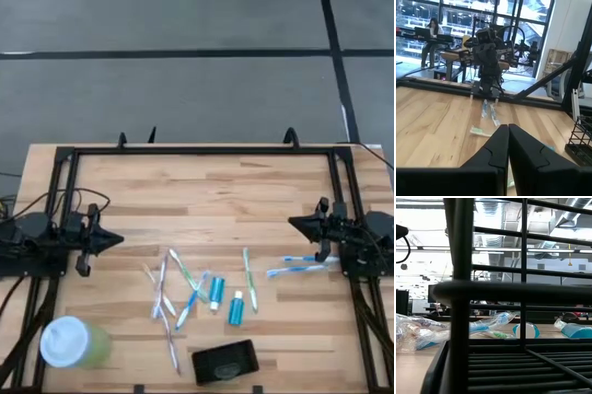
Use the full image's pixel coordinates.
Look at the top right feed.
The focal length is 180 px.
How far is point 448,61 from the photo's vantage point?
2109 mm

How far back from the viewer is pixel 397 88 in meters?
0.71

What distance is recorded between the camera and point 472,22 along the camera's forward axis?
4.09 metres

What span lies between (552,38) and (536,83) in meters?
4.11

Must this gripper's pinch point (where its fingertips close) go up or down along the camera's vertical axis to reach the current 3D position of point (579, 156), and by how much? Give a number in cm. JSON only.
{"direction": "down", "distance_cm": 12.7}

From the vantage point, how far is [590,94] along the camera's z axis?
14.061 feet

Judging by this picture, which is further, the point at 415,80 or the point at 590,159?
the point at 415,80

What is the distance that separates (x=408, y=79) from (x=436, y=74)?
6.572 feet

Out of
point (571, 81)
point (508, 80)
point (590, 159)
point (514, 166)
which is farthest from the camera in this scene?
point (508, 80)

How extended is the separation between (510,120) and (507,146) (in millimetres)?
540

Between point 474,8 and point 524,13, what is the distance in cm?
120.9

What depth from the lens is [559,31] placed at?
4330mm

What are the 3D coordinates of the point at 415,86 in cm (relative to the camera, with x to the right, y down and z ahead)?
(-33.5, -5.0, 75.3)

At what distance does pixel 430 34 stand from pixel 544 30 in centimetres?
267.5

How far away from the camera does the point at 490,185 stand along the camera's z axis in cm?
3.5

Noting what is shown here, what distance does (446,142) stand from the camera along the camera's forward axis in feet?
1.40

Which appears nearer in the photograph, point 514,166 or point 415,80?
point 514,166

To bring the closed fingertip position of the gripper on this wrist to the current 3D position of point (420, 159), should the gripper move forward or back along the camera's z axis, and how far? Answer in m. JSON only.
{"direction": "forward", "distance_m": 0.248}

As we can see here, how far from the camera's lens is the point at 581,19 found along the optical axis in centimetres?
421.0

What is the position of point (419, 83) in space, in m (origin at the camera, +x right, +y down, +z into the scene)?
(-0.331, -0.066, 0.778)

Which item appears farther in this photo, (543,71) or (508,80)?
(543,71)

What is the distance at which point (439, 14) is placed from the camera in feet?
13.48

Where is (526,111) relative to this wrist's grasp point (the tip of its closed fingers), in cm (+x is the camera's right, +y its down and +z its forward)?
(12.0, 3.3, 59.9)

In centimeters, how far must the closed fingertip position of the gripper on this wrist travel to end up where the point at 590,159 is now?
41.6

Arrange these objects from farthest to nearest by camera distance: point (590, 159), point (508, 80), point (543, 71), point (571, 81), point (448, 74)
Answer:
1. point (543, 71)
2. point (508, 80)
3. point (448, 74)
4. point (571, 81)
5. point (590, 159)

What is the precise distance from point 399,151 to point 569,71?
2.263 ft

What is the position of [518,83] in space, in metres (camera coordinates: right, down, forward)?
(0.548, -0.338, 4.002)
